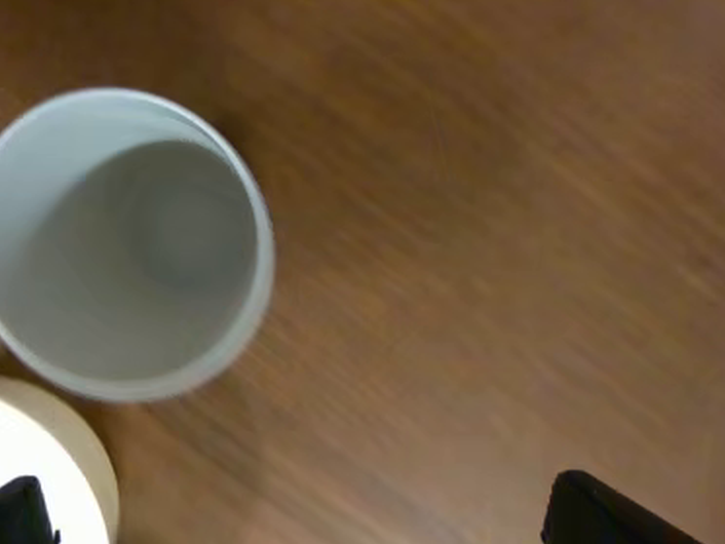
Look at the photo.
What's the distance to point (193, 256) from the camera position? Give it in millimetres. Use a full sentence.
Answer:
Seen from the camera, point (193, 256) lies at a depth of 237 mm.
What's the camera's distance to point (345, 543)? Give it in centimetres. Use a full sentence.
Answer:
The distance from the camera to point (345, 543) is 25.4 cm.
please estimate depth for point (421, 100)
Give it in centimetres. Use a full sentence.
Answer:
Relative to the camera, point (421, 100) sits at a depth of 23.7 cm.
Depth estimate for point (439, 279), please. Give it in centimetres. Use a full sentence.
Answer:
The depth of point (439, 279) is 24.5 cm.
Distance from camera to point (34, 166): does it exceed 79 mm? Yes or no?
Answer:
Yes
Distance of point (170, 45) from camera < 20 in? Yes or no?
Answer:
Yes
